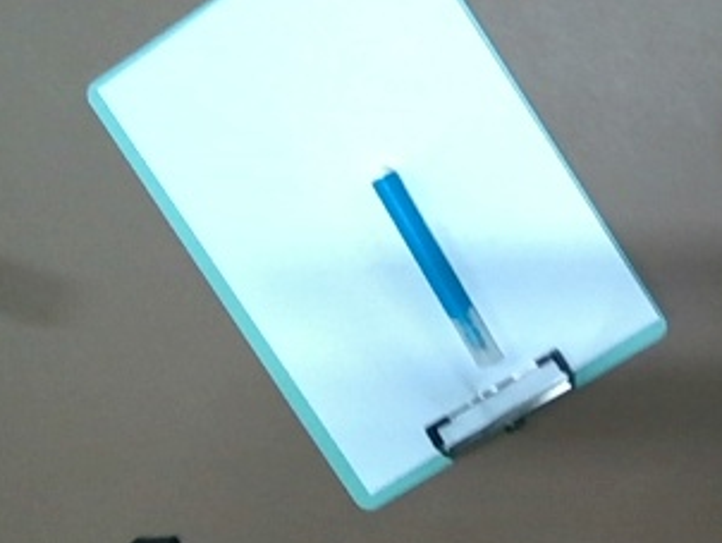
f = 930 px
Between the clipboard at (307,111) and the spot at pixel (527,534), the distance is 29.0 cm.
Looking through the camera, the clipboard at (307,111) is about 55.8 cm away.
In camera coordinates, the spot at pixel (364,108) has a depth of 54.9 cm.
